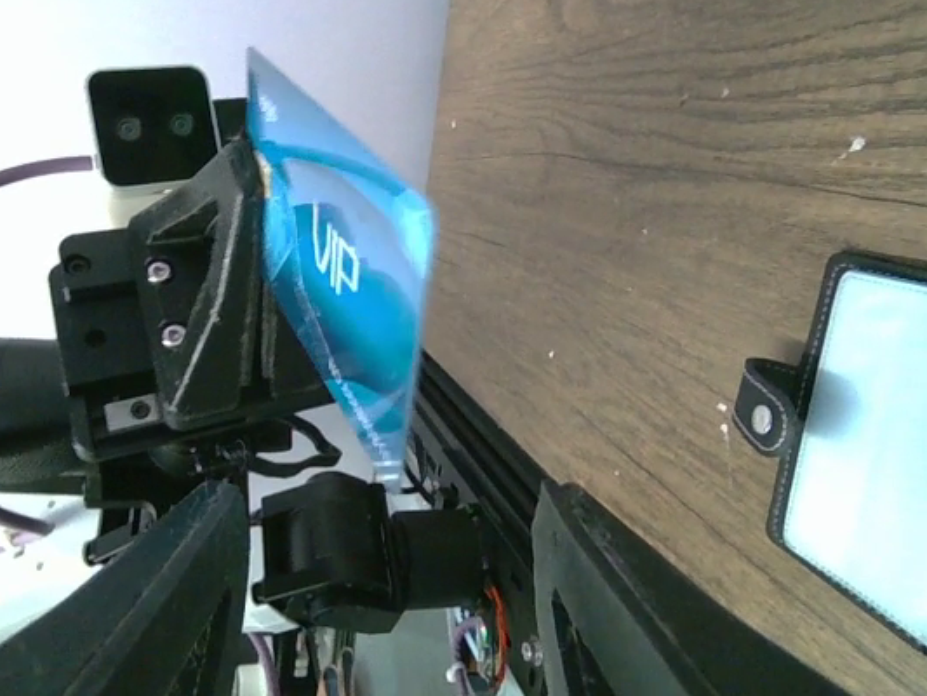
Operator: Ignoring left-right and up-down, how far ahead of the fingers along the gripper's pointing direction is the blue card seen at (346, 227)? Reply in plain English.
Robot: The forward offset of the blue card seen at (346, 227) from the gripper's fingertips along the gripper's axis is 4.1 centimetres.
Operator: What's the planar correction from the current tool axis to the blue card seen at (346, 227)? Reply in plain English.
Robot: To center the blue card seen at (346, 227) on the tool axis, the gripper moves 0.8 centimetres left and 2.9 centimetres up.
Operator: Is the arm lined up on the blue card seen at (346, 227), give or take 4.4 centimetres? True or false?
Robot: true
